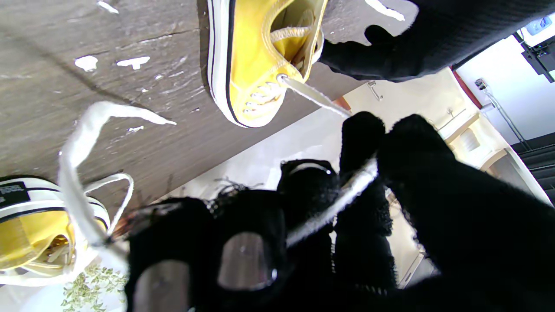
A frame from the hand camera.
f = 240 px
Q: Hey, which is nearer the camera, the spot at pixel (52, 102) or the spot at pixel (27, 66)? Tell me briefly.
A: The spot at pixel (27, 66), I think.
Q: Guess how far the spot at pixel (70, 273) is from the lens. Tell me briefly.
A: It's about 24.0 cm away.
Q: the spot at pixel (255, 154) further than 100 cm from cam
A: No.
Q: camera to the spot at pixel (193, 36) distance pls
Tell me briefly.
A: Around 17.8 cm.
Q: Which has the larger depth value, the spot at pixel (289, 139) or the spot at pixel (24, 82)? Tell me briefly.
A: The spot at pixel (289, 139), I'd say.
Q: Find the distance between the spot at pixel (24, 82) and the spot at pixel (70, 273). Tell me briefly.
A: Estimated: 20.6 cm.
